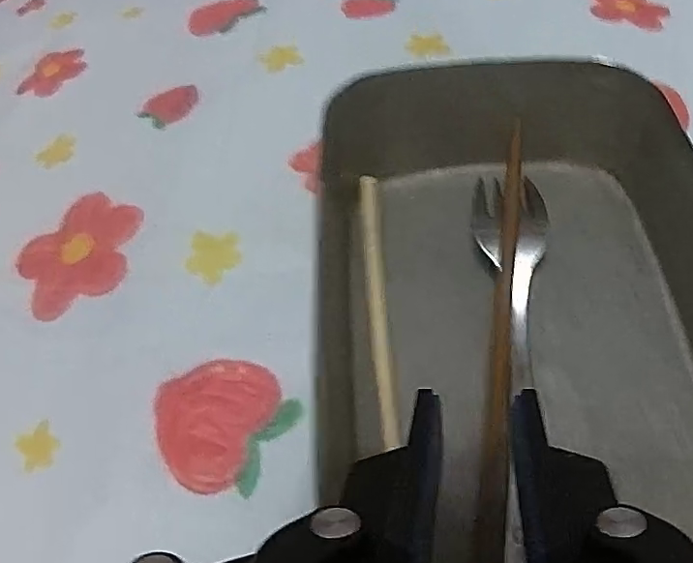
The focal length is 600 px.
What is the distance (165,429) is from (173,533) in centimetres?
3.7

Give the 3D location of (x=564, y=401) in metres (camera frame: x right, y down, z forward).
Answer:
(0.068, 0.039, 0.177)

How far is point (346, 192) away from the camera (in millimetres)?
225

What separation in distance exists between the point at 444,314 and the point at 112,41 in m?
0.31

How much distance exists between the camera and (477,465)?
171mm

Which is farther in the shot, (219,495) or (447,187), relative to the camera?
(447,187)

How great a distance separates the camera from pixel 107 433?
199 millimetres

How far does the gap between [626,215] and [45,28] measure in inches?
17.60

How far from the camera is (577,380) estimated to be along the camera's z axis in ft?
0.59

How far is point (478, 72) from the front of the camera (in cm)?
20.5

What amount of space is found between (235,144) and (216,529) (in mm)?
175

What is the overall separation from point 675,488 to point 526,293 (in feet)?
0.27

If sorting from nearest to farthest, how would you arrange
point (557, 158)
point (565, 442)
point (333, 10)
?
point (565, 442) < point (557, 158) < point (333, 10)

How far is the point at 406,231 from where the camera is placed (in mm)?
227

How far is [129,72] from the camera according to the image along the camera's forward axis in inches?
13.27

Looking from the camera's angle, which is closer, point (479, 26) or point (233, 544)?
point (233, 544)

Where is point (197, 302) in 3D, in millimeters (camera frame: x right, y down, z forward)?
(-58, 8, 226)

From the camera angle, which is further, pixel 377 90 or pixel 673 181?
pixel 377 90

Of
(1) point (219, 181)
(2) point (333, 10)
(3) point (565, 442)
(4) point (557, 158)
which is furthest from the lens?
(2) point (333, 10)

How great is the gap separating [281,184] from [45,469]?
0.501 ft

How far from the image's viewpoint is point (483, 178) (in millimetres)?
233

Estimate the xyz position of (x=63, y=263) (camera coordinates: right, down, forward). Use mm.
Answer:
(-131, -7, 251)

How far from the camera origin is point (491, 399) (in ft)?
0.58
